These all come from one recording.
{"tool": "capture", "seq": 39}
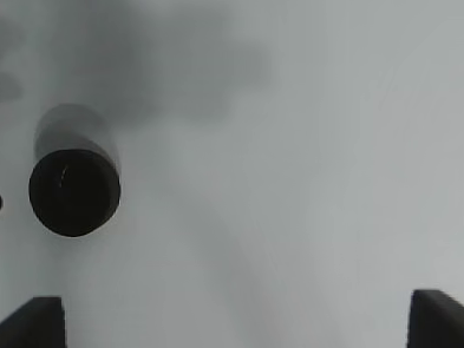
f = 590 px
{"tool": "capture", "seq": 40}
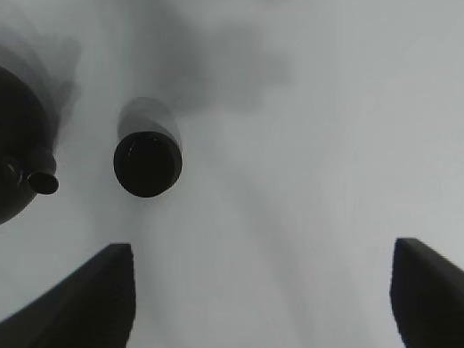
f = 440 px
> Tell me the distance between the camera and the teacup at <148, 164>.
about 13.8 inches
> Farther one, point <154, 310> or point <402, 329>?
point <154, 310>
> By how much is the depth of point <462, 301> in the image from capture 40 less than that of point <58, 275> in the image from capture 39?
11.5 inches
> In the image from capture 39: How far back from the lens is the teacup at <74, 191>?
about 13.7 inches
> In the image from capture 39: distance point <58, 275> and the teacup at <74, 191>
about 2.5 inches
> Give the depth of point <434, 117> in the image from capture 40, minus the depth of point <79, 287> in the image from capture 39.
-2.2 inches
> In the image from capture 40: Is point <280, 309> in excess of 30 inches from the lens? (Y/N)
N
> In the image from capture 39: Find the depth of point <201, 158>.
about 13.9 inches
